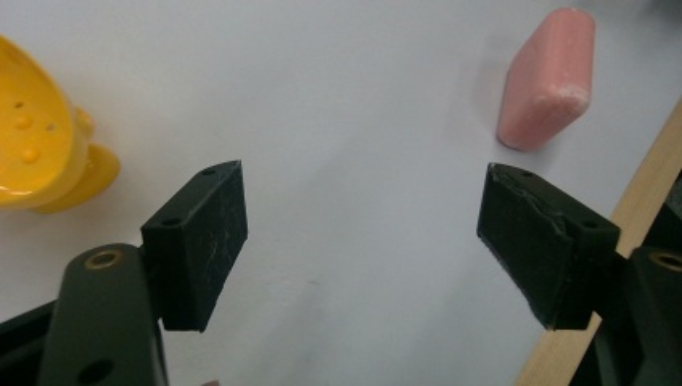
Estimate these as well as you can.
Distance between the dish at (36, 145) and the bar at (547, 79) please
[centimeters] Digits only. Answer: 27.3
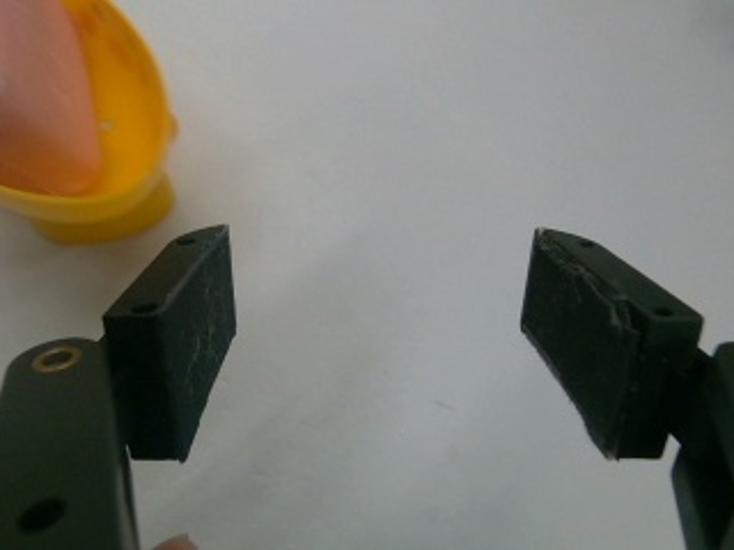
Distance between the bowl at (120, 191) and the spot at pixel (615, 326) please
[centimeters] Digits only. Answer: 12.6
